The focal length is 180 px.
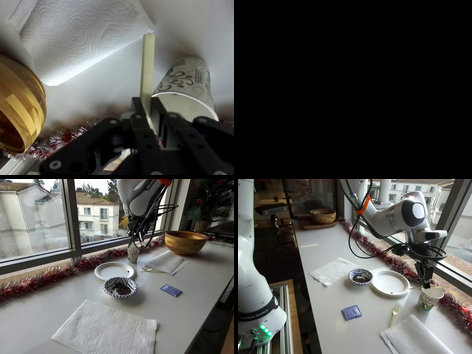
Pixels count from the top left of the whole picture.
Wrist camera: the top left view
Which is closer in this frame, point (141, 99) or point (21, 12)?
point (141, 99)

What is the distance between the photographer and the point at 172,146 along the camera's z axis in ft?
0.360

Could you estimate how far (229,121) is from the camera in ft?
1.089

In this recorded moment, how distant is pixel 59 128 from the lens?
2.111 ft

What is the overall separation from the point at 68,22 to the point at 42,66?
14.2 centimetres

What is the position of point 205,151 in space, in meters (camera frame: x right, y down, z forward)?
(0.042, 0.030, 0.085)

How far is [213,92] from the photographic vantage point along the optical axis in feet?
1.014

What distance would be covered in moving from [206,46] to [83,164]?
255 millimetres

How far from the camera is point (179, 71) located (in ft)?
0.794

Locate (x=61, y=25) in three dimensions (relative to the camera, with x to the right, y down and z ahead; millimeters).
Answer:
(-108, -120, 343)

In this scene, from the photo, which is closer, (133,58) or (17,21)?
(133,58)

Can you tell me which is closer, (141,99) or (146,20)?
(141,99)

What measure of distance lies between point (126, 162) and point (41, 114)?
432mm

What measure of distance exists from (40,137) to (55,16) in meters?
0.563

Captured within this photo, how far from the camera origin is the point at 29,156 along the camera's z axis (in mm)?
807

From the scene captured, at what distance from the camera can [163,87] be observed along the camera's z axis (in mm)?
211

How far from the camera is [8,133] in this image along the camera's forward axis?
1.828ft

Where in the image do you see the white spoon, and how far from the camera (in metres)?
(148, 65), 0.148 metres
